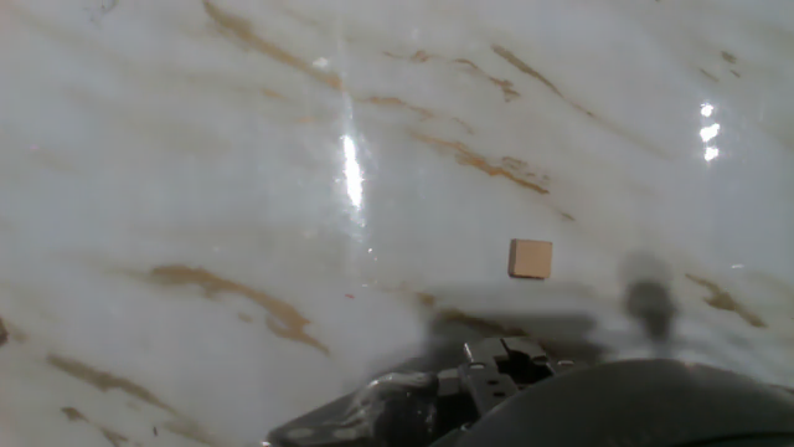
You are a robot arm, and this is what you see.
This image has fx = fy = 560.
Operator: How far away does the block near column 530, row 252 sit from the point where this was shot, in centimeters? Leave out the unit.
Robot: 31.0
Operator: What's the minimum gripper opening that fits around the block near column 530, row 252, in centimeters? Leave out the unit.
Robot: 2.2
